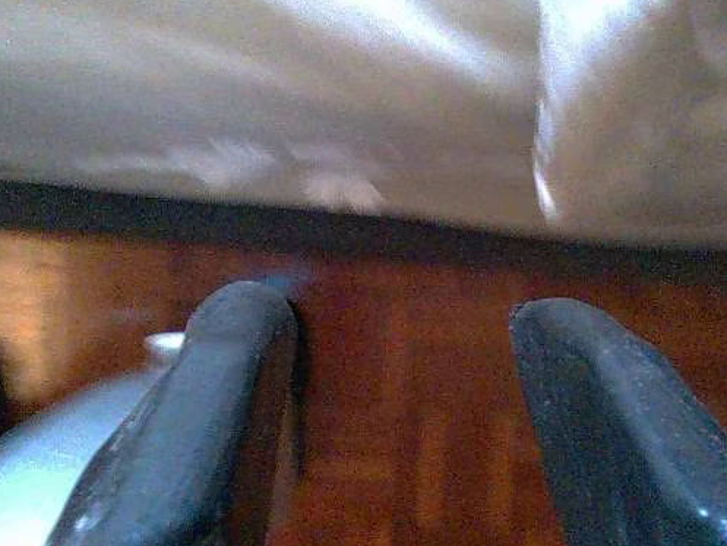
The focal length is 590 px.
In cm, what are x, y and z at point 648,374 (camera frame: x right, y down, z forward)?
(3.3, 1.2, 6.6)

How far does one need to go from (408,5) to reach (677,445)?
0.197 m

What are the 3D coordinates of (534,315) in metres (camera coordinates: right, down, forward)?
(0.027, 0.007, 0.091)

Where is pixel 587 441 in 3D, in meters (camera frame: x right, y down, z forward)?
(0.028, 0.021, 0.071)

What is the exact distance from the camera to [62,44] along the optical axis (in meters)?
0.242

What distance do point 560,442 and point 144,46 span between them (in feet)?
0.751

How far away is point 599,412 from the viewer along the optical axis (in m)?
0.068

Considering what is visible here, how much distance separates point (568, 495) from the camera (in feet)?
0.250

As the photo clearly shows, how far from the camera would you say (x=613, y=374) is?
6.8 centimetres

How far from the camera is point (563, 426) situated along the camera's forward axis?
0.078m

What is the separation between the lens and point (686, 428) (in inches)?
2.36

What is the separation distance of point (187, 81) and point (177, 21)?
3.1cm

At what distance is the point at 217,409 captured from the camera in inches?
2.51

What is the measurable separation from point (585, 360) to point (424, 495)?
0.710 m

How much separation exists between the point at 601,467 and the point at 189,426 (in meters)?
0.047

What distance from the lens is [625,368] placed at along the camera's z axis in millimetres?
68

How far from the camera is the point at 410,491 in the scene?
727mm

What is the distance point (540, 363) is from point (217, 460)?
0.166 ft
